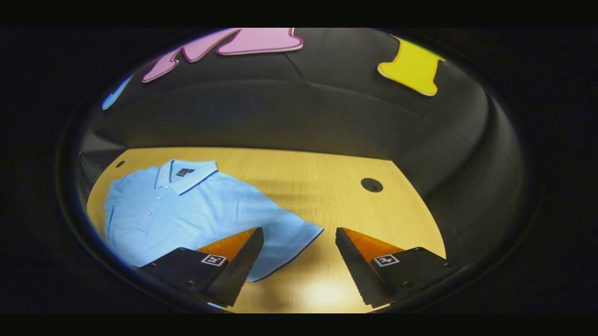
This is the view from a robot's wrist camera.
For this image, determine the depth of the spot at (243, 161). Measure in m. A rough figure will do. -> 0.35
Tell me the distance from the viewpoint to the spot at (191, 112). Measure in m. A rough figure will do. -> 0.30
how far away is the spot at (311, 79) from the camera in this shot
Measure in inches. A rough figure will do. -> 10
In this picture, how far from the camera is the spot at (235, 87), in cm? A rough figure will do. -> 25
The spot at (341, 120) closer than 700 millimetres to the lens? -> Yes.
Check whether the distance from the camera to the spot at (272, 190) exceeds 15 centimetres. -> Yes.
